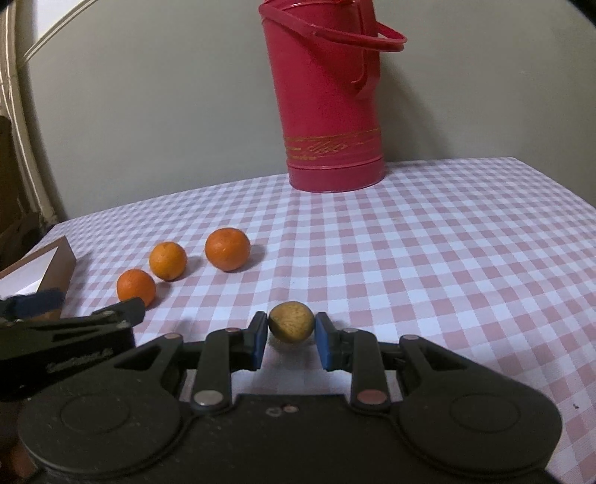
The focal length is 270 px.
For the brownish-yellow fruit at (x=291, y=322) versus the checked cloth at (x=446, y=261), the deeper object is the checked cloth.
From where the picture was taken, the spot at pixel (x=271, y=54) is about 315 millimetres away.
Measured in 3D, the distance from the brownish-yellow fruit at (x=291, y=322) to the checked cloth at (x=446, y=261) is 155 millimetres.
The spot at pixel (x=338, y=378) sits 146 millimetres from the camera.
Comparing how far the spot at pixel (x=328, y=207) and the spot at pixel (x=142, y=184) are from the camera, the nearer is the spot at pixel (x=328, y=207).
